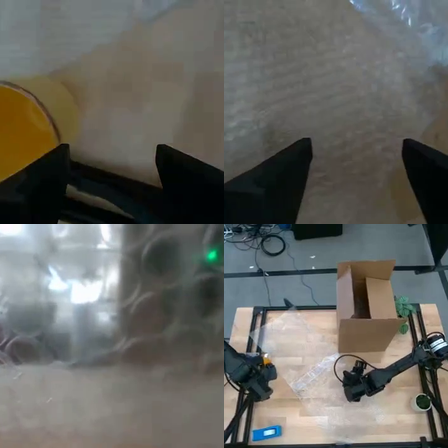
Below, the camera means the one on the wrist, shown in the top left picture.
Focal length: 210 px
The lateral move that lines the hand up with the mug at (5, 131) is 9.3 centimeters to the left.
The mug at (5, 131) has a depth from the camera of 19.4 centimeters.
